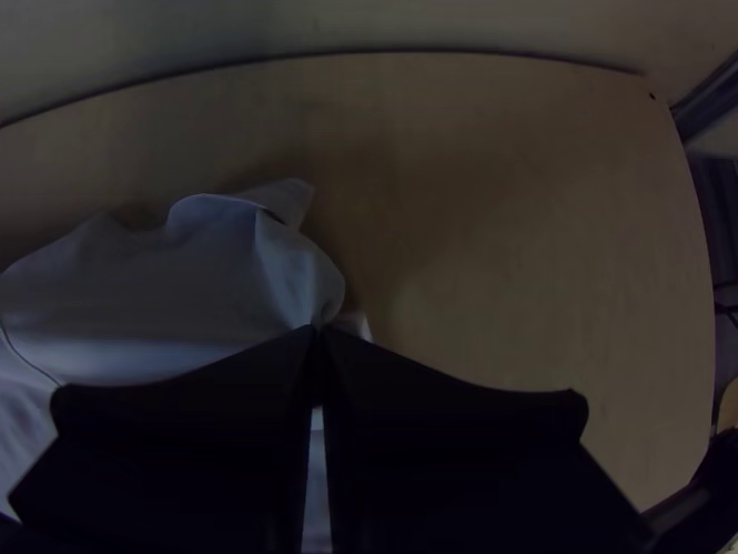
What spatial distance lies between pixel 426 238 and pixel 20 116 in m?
0.347

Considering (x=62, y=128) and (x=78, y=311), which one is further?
(x=62, y=128)

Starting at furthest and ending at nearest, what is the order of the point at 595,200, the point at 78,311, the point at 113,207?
the point at 595,200 → the point at 113,207 → the point at 78,311

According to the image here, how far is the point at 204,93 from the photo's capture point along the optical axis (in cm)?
20.4

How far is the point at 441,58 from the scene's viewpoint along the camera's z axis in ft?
0.721

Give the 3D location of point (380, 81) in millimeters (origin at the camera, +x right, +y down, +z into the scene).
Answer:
(10, -120, 214)

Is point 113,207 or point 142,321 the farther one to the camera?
point 113,207

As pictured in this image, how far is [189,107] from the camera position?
0.663ft

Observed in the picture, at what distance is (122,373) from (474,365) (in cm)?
18.7

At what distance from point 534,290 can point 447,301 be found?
0.177ft

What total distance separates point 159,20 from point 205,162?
10.0cm

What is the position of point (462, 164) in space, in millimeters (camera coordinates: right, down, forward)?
(56, -64, 212)

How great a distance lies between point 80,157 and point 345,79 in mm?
186

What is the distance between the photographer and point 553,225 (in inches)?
8.37

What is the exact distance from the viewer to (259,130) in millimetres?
204

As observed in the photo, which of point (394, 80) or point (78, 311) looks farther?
point (394, 80)

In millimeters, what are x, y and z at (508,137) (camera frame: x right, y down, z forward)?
(90, -84, 217)

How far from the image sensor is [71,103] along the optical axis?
0.196 meters

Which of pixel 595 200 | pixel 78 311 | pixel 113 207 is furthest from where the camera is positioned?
pixel 595 200

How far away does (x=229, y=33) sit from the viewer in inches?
7.66

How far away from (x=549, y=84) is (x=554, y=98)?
0.037ft

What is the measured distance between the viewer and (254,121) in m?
0.205

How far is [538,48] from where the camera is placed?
229 millimetres
